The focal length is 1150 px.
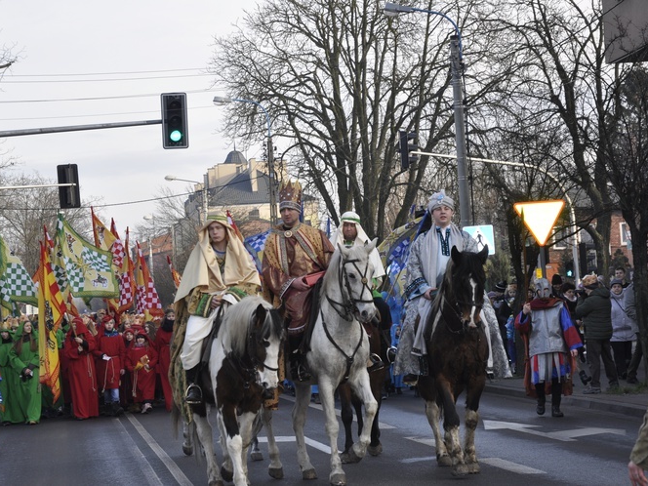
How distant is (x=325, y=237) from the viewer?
1163 cm

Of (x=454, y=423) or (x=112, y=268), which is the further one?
(x=112, y=268)

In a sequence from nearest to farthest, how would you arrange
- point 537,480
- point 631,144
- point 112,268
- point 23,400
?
1. point 537,480
2. point 631,144
3. point 23,400
4. point 112,268

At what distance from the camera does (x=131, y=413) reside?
2216 cm

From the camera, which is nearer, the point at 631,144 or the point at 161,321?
the point at 631,144

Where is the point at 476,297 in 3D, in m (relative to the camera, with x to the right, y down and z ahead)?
(1.36, 0.48, 10.22)

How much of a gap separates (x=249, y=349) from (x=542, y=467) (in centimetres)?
321

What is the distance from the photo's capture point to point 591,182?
75.0ft

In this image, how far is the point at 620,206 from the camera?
59.5 feet

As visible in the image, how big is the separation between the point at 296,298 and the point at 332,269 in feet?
2.59

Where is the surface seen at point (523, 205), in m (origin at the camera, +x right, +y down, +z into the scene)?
(3.13, -0.59, 18.02)

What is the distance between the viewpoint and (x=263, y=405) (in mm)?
10783

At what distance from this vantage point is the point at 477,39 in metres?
40.4

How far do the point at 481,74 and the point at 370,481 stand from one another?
101 feet

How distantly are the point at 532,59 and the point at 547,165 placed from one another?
8.92 m

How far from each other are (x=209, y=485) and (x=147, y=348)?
1282 cm

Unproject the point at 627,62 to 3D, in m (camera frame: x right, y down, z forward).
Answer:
(6.40, -3.79, 24.20)

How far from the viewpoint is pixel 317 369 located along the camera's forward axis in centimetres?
1065

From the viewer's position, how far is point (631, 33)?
1064 inches

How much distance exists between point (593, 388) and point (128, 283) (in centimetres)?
1199

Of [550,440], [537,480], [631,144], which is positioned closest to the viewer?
[537,480]

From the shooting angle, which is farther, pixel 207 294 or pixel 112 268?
pixel 112 268

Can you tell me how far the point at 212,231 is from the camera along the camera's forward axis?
11.1 meters
